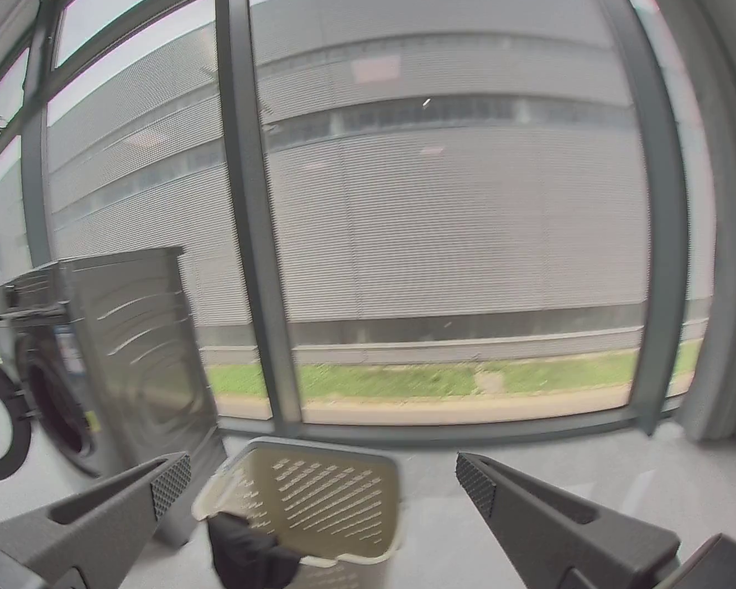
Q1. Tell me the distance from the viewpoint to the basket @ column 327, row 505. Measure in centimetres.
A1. about 61.8 centimetres

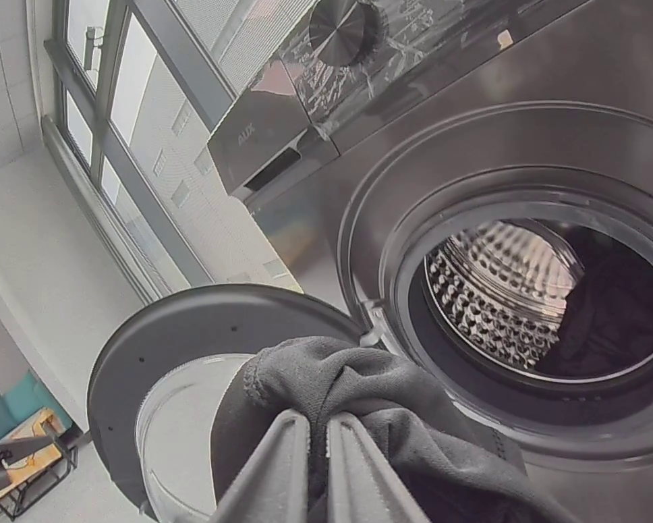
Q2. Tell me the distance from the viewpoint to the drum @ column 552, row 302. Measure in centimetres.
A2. about 55.6 centimetres

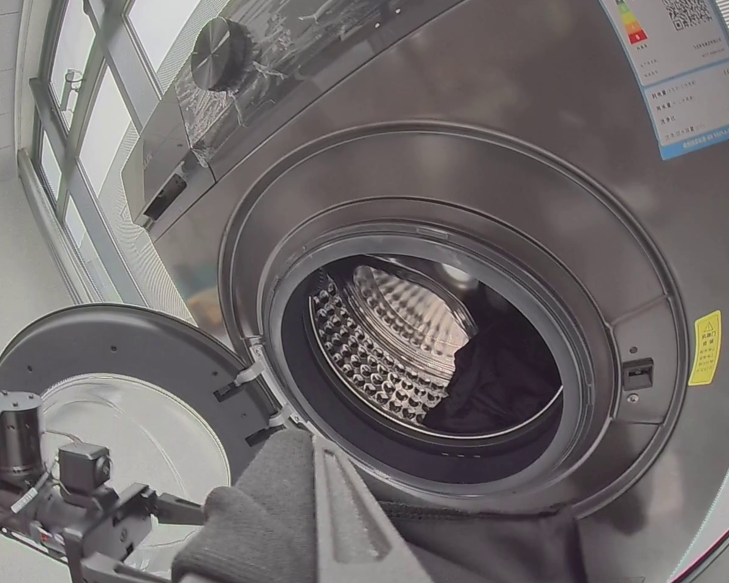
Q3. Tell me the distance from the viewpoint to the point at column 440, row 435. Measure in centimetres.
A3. about 42.2 centimetres

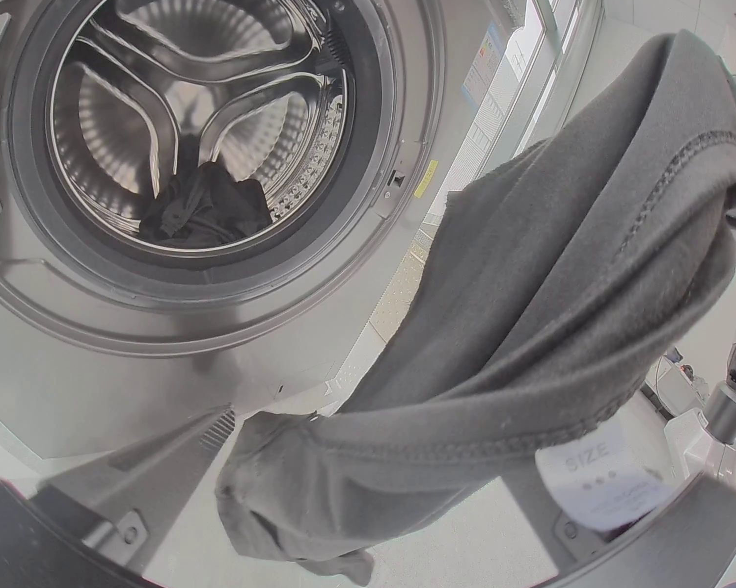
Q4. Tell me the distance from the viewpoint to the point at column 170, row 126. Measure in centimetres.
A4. about 27.8 centimetres

